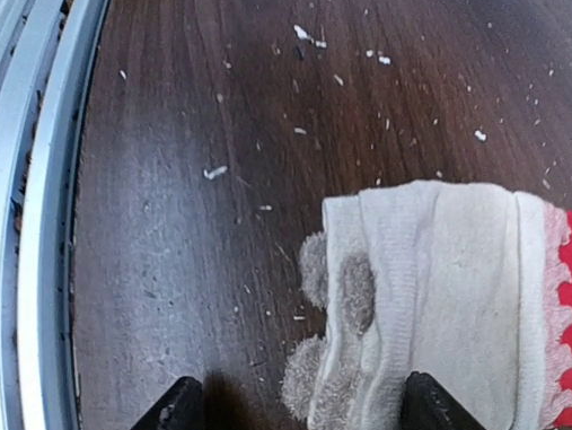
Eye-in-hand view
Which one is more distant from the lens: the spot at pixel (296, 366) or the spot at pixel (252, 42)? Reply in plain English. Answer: I'd go with the spot at pixel (252, 42).
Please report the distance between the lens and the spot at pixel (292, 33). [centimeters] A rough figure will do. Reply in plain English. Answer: About 15 cm from the camera.
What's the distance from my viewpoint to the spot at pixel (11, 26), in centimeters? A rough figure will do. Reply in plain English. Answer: Roughly 16 cm from the viewpoint.
